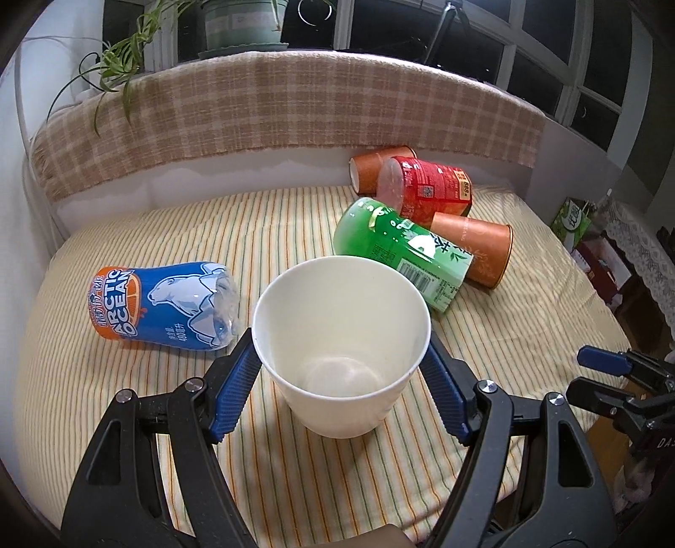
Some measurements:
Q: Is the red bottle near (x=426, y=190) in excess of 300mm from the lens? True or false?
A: False
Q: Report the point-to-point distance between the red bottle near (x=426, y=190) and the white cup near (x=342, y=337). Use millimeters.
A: 184
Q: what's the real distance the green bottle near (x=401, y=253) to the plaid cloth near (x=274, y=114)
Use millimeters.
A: 233
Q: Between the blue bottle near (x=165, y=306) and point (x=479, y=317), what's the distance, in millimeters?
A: 268
